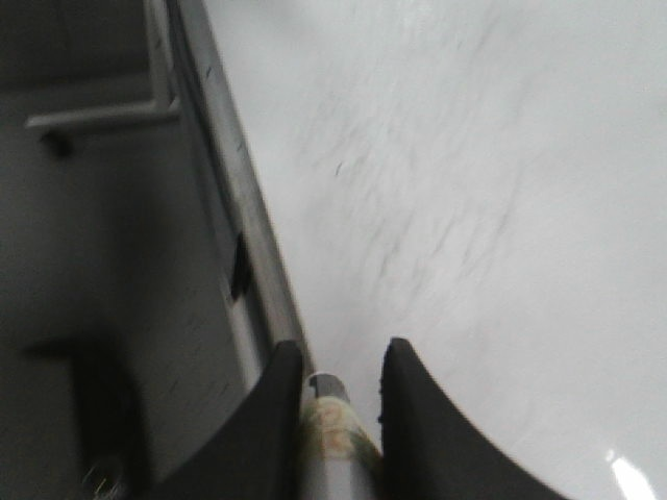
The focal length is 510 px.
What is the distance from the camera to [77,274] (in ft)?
3.36

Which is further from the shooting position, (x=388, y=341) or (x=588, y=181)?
(x=388, y=341)

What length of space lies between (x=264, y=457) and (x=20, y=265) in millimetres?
1134

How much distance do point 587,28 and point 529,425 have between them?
0.18 m

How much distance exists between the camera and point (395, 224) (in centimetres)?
26.8

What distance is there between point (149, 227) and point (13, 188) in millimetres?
308

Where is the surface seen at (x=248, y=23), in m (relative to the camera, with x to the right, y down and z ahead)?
(-0.059, -0.144, 0.343)

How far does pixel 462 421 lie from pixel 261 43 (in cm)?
30.6

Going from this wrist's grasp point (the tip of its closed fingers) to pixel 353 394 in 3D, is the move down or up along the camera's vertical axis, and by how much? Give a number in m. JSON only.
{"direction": "down", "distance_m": 0.049}

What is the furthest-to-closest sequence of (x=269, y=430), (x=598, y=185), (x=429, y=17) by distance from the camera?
(x=429, y=17)
(x=598, y=185)
(x=269, y=430)

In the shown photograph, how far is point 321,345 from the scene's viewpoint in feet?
0.92

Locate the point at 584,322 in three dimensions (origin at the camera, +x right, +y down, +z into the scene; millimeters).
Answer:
(104, 35, 217)

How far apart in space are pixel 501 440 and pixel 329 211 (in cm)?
14.4

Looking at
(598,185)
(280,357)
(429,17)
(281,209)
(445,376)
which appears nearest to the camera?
(280,357)

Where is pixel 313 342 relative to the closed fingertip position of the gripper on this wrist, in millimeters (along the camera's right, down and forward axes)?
(-14, 26, 167)

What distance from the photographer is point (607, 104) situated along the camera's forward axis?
0.22 metres

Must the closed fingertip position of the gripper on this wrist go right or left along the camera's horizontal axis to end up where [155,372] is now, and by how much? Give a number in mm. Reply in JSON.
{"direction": "left", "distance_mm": 324}

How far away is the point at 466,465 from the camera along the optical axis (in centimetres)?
6.8

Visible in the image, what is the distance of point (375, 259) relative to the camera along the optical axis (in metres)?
0.27

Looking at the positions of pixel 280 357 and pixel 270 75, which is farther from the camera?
pixel 270 75

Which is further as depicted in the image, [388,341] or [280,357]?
[388,341]

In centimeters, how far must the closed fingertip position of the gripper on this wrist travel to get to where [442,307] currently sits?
14.2

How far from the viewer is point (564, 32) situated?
23.3cm

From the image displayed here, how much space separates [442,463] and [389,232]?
0.20 m

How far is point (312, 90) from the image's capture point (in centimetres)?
30.8

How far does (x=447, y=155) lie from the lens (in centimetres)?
25.7

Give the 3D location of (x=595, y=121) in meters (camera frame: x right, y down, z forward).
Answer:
(0.112, -0.051, 0.223)
